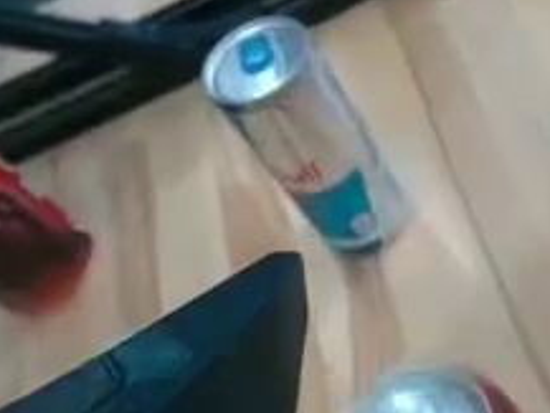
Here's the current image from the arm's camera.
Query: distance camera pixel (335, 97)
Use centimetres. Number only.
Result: 39.0
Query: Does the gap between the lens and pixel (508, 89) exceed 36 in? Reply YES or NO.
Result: NO.
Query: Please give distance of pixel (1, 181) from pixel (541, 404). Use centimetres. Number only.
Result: 31.0
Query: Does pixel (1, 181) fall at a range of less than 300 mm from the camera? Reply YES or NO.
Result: NO.
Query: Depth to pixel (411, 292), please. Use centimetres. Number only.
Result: 43.2
